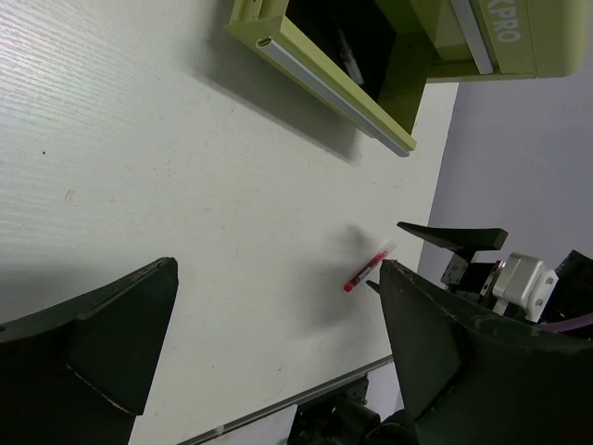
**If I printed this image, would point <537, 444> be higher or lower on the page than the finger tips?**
lower

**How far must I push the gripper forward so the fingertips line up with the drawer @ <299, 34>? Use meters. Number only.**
0.15

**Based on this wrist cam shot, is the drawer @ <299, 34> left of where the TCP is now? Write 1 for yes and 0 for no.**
0

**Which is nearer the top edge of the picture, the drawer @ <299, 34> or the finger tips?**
the drawer @ <299, 34>

